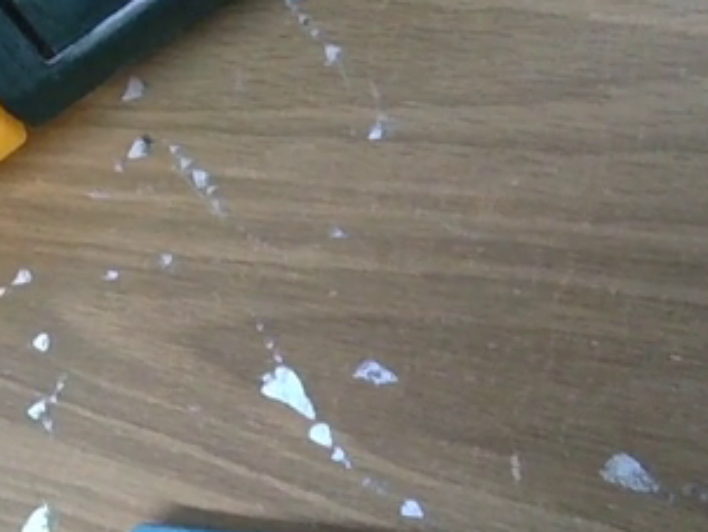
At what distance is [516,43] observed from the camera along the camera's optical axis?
180 mm

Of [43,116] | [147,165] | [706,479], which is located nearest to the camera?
[706,479]

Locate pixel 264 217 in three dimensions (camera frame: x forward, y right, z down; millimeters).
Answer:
(195, -19, -10)

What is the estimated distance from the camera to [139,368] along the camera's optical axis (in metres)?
0.20

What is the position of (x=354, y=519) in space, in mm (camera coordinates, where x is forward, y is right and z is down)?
(171, 0, 48)

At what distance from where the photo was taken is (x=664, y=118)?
0.17m

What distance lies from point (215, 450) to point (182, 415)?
0.01m

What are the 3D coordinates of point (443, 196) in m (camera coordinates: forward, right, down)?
(0.179, 0.017, -0.013)

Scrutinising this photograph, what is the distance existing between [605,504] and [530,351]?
2.9 centimetres

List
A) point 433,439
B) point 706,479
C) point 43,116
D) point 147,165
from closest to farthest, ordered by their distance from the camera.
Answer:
point 706,479 → point 433,439 → point 43,116 → point 147,165

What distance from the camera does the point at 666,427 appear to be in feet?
0.50

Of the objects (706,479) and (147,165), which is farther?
(147,165)

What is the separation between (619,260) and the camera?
16.2 centimetres

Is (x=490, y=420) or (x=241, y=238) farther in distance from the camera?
(x=241, y=238)

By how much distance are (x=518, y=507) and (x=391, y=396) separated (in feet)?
0.10

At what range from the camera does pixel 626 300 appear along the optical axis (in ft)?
0.53

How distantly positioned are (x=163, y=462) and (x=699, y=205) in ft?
0.38

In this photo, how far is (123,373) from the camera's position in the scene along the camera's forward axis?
0.659 ft

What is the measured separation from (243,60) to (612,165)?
0.08 meters

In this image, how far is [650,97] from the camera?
0.17 m

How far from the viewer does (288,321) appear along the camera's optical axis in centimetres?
18.7

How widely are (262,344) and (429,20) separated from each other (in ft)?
0.24

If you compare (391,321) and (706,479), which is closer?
(706,479)
